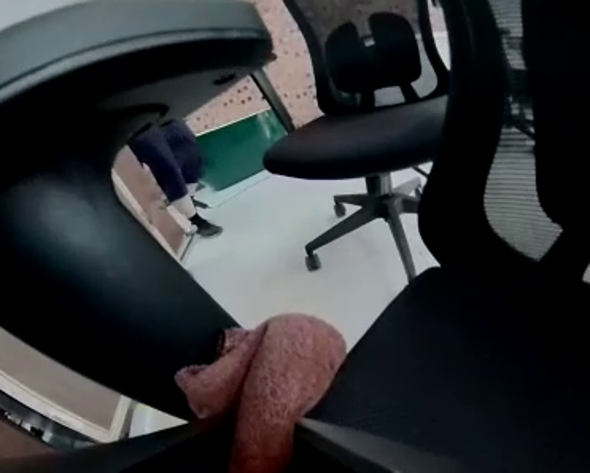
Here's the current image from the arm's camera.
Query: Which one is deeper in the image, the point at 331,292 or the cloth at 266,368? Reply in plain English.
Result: When the cloth at 266,368 and the point at 331,292 are compared by camera distance, the farther is the point at 331,292.
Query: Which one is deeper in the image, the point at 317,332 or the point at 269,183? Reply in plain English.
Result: When the point at 269,183 and the point at 317,332 are compared by camera distance, the farther is the point at 269,183.
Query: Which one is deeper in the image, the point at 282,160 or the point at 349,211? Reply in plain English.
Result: When the point at 349,211 and the point at 282,160 are compared by camera distance, the farther is the point at 349,211.
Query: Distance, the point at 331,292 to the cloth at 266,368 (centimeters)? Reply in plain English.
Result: The direct distance between the point at 331,292 and the cloth at 266,368 works out to 73.5 centimetres.
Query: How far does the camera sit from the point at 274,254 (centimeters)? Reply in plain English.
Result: The point at 274,254 is at a depth of 111.5 centimetres.
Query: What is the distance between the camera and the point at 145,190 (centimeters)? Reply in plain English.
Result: The point at 145,190 is at a depth of 93.8 centimetres.
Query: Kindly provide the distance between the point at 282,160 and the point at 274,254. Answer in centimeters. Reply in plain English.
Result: The straight-line distance between the point at 282,160 and the point at 274,254 is 54.6 centimetres.
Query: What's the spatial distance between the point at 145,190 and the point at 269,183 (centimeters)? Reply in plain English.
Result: The 3D distance between the point at 145,190 and the point at 269,183 comes to 118.1 centimetres.
